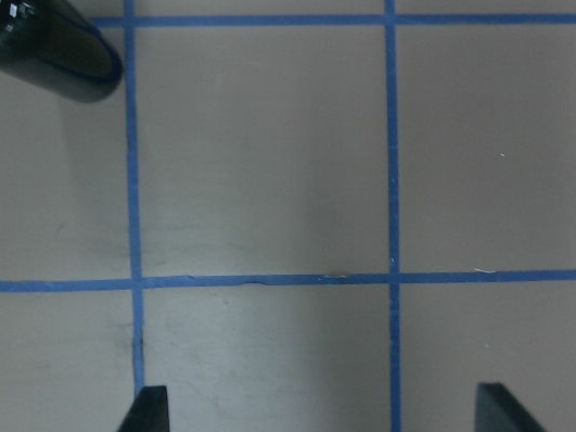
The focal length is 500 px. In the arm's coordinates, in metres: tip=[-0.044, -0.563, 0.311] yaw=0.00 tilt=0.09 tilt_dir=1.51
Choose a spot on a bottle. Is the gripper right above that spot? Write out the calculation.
Bottle: at (0, 12)
Going straight down, the gripper lands at: (291, 270)
Error right in the picture ≈ -0.175 m
Error up in the picture ≈ 0.175 m
Picture right, in the arm's axes = (cos(yaw), sin(yaw)) = (cos(0.00), sin(0.00)) = (1.000, 0.000)
Picture up, in the arm's axes = (-sin(yaw), cos(yaw)) = (0.000, 1.000)
Move = error right × picture right + error up × picture up = -0.175 × (1.000, 0.000) + 0.175 × (0.000, 1.000) = (-0.175, 0.175) m
Target = tip + move = (-0.044, -0.563) + (-0.175, 0.175) = (-0.219, -0.388) m
Length of the move = √((-0.175)² + 0.175²) = 0.247 m
Lined up (within 0.02 m)? 0.247 ≥ 0.02, so no
